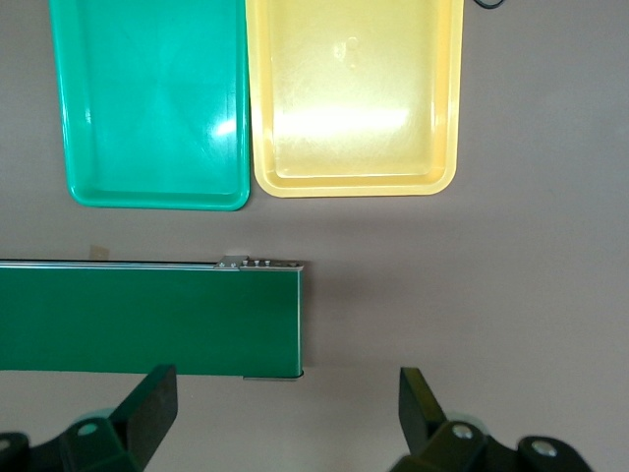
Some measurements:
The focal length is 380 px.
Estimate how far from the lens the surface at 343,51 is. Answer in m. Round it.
Around 0.49 metres.
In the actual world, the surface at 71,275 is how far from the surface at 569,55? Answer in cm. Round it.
That's roughly 71 centimetres.
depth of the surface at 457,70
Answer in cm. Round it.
The surface at 457,70 sits about 47 centimetres away.
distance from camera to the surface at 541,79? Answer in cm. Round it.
Estimated at 49 centimetres.
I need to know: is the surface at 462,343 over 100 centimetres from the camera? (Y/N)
N
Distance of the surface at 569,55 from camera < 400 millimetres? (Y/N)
N
